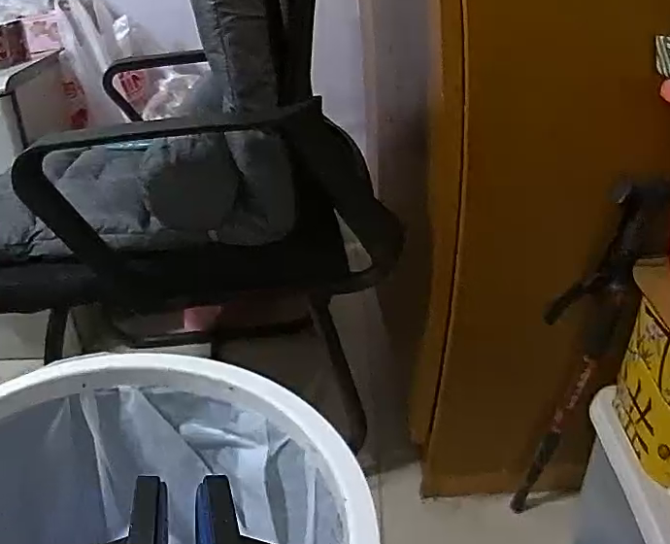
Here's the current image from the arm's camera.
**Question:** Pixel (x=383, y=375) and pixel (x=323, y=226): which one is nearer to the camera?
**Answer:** pixel (x=323, y=226)

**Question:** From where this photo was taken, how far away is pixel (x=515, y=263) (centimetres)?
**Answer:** 63.3

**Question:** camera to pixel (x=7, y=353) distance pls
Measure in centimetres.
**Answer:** 104.9

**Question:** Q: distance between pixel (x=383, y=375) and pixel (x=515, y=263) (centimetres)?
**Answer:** 48.3

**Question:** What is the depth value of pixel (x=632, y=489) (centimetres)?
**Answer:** 56.3

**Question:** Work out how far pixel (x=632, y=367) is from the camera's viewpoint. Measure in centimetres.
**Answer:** 61.3

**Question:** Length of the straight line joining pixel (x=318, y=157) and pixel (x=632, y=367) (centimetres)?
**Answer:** 41.2

